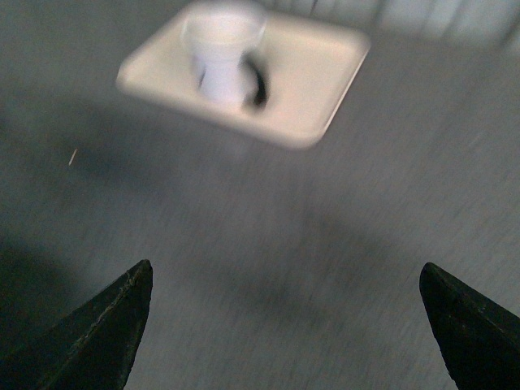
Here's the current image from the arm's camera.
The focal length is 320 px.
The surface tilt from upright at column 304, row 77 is 90 degrees.
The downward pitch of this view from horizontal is 55 degrees.
